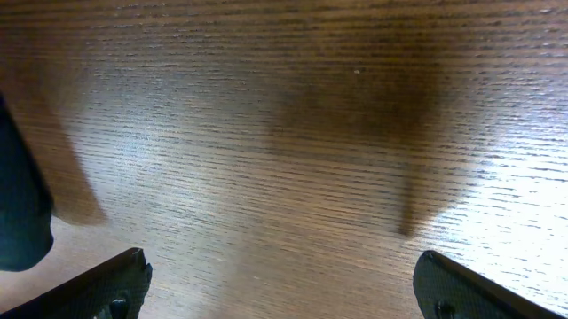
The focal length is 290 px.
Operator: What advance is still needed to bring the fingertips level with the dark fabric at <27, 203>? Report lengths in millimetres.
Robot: 58 mm from the fingertips.
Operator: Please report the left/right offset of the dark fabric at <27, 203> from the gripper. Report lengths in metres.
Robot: Just about 0.138 m left.
